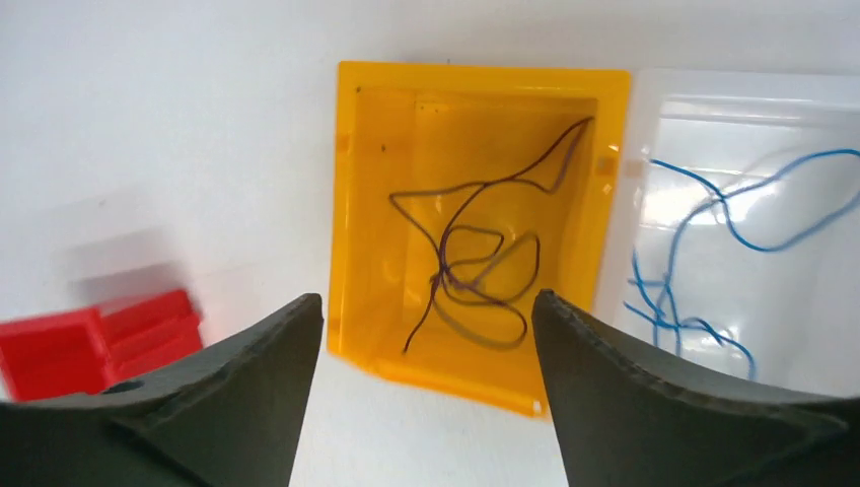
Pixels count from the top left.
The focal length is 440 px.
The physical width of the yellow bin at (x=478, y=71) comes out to 12.4 cm.
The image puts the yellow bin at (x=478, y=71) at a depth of 17.7 cm.
